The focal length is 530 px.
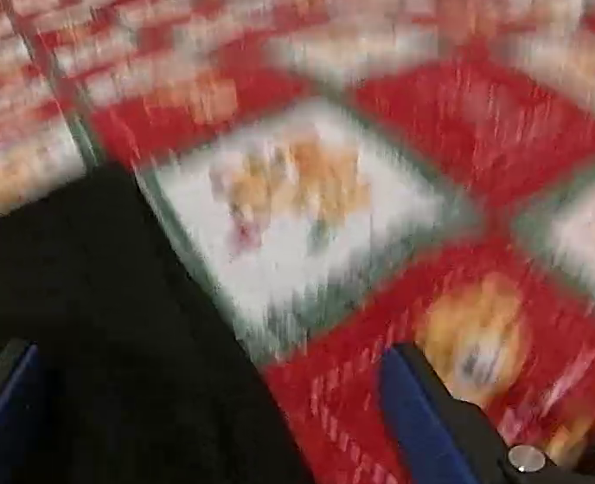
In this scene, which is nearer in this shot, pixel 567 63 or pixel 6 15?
pixel 567 63

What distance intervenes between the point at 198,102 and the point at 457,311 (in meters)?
0.157

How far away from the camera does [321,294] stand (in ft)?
0.483

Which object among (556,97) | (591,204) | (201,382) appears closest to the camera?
(201,382)

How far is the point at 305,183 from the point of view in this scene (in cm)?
18.2

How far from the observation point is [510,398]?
119mm

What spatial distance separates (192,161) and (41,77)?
0.330 m

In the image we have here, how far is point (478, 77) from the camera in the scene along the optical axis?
23.6cm

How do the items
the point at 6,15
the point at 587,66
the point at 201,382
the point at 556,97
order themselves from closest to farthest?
the point at 201,382
the point at 556,97
the point at 587,66
the point at 6,15

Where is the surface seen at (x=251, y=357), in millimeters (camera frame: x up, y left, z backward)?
(-30, 11, -135)

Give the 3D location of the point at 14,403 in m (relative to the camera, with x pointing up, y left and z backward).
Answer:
(-0.033, 0.054, -0.090)

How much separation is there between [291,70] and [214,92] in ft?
0.132

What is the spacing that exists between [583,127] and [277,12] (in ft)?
1.006

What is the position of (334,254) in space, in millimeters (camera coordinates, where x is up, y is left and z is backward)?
(-4, -11, -157)

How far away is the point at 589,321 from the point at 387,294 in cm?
6.0

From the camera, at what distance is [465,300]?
140mm

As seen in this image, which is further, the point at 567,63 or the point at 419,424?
the point at 567,63

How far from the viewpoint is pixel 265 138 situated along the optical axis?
0.204 meters

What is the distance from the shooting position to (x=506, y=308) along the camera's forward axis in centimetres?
13.7

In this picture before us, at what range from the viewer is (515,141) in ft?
0.643

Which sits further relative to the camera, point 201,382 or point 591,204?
point 591,204

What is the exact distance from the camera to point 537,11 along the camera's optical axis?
333 millimetres

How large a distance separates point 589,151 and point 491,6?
209mm
